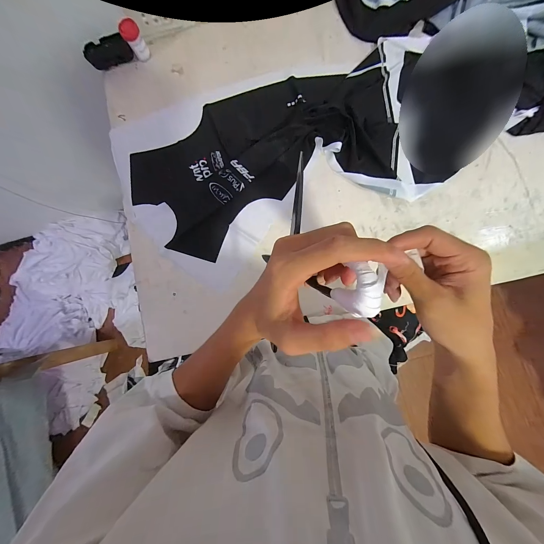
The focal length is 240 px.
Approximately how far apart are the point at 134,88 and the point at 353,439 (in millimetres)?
891

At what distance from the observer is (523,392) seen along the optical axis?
1178 mm

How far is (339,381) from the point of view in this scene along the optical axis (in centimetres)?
27.5

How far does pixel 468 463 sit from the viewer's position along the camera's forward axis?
0.841 feet

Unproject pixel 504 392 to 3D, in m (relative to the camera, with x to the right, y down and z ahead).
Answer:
(1.188, 0.617, 1.228)

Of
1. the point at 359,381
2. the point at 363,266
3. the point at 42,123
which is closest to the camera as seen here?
the point at 363,266

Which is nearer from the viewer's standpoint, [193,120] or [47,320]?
[193,120]

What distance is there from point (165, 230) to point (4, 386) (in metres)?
0.91

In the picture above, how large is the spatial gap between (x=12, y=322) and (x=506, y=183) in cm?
239.0

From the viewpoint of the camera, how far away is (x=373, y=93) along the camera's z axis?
569 mm

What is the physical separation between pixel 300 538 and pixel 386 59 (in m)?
0.83

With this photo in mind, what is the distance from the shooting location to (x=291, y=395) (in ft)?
0.89

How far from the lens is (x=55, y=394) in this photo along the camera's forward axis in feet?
4.39

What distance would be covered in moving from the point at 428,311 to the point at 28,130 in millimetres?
1576

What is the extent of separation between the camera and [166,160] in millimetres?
600

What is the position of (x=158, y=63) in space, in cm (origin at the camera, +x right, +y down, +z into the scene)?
(-30.7, -56.3, 64.9)

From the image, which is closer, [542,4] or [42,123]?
[542,4]

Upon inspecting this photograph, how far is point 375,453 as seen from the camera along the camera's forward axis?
18.6 centimetres

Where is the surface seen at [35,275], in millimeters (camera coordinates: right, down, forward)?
(-1540, 23, 1565)

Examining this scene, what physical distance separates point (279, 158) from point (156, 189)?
1.021ft

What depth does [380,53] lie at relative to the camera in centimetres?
56.9

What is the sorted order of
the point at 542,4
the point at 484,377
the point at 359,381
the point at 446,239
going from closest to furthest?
1. the point at 446,239
2. the point at 484,377
3. the point at 359,381
4. the point at 542,4

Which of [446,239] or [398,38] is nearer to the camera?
[446,239]
